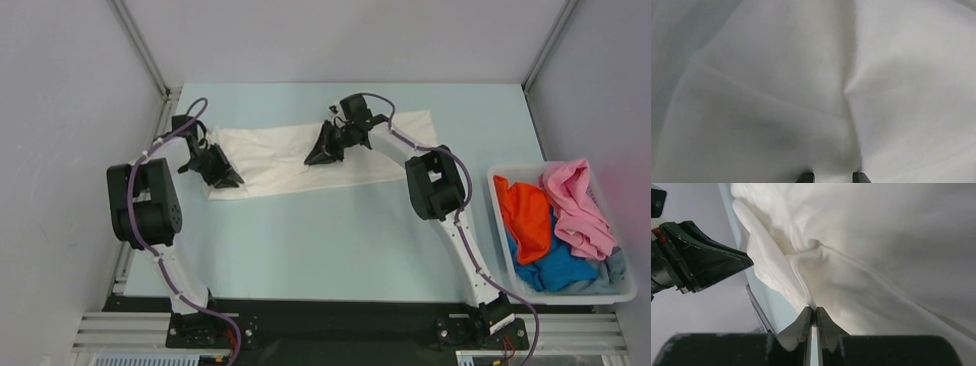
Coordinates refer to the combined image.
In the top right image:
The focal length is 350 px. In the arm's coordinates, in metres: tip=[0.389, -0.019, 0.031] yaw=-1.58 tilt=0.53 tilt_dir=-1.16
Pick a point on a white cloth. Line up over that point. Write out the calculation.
White cloth: at (905, 54)
Going straight down, the gripper lands at: (825, 172)
Error right in the image ≈ 0.036 m
Error up in the image ≈ 0.047 m
Image right, in the arm's axes = (cos(yaw), sin(yaw)) = (cos(-1.58), sin(-1.58)) = (-0.009, -1.000)
Image up, in the arm's axes = (-sin(yaw), cos(yaw)) = (1.000, -0.009)
Move = error right · image right + error up · image up = 0.036 · (-0.009, -1.000) + 0.047 · (1.000, -0.009) = (0.047, -0.036) m
Target = tip + move = (0.389, -0.019) + (0.047, -0.036) = (0.436, -0.055) m
Length of the move = √(0.047² + (-0.036)²) = 0.059 m
Lined up before the move (within 0.02 m)? 0.059 ≥ 0.02, so no
